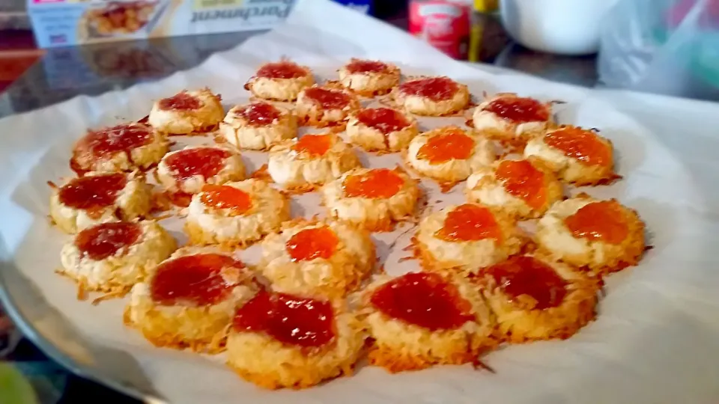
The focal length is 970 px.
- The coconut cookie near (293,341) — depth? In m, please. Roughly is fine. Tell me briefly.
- The coconut cookie near (293,341) sits 0.35 m from the camera.
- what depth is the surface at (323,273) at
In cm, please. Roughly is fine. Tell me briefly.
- The surface at (323,273) is at a depth of 39 cm.
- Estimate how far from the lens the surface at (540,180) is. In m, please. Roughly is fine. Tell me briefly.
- The surface at (540,180) appears at a camera distance of 0.44 m.
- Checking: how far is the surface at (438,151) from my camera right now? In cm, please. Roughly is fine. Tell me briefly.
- The depth of the surface at (438,151) is 46 cm.
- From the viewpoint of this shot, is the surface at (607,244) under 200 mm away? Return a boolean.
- false
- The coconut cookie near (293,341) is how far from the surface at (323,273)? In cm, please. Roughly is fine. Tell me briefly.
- As the crow flies, the surface at (323,273) to the coconut cookie near (293,341) is 5 cm.
